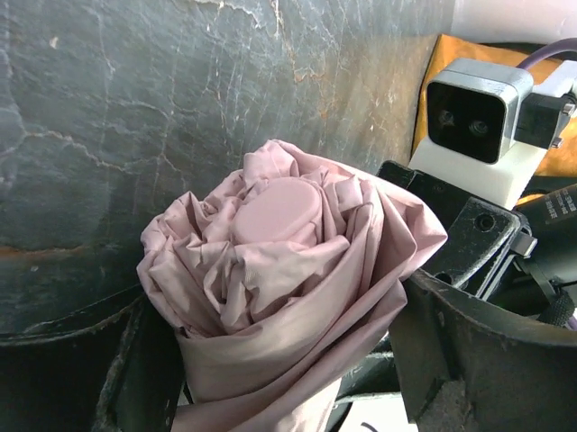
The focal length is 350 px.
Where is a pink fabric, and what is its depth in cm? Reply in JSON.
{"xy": [277, 315], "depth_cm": 8.9}
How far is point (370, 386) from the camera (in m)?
0.162
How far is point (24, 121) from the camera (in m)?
0.076
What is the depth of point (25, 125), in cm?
7.7
